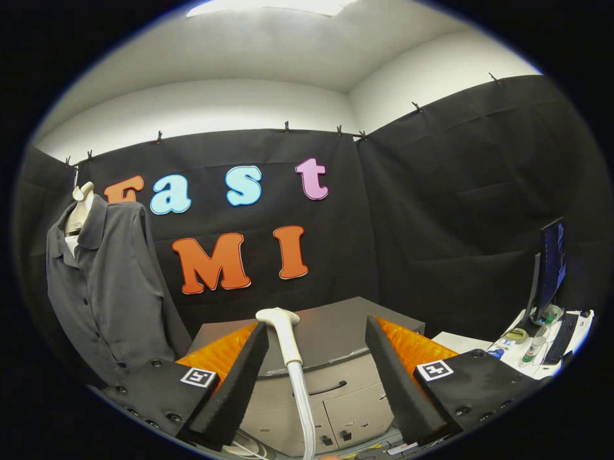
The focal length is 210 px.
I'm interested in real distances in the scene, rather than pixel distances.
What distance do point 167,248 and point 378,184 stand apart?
128.7cm

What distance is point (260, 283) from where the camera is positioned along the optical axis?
41.86 inches

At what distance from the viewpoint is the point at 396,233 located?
3.790ft

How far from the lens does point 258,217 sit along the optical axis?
1.089 meters

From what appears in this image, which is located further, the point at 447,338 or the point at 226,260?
the point at 226,260

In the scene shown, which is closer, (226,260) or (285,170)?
(226,260)

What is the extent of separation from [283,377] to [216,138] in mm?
1276

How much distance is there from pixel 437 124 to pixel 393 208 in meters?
0.643

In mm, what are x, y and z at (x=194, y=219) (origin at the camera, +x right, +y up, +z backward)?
(-574, 67, -959)

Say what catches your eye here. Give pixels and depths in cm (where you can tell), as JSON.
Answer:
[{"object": "pale mannequin torso", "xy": [79, 211]}, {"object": "bright light panel", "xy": [270, 1]}, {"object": "garment steamer", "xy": [284, 333], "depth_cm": 40.2}, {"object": "white desk", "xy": [462, 342], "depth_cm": 45.0}, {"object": "keyboard", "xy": [559, 338]}, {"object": "grey button-up shirt", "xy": [105, 287]}]

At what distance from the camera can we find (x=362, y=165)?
135.8 cm

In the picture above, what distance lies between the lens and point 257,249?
42.30 inches

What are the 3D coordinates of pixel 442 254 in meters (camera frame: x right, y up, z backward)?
(0.686, -0.136, -0.895)

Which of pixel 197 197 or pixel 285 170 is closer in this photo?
pixel 197 197

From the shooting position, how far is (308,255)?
3.858ft

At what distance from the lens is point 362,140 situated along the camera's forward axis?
135.2 cm

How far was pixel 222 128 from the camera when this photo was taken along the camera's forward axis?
119.4 centimetres

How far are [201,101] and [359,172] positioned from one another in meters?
1.361
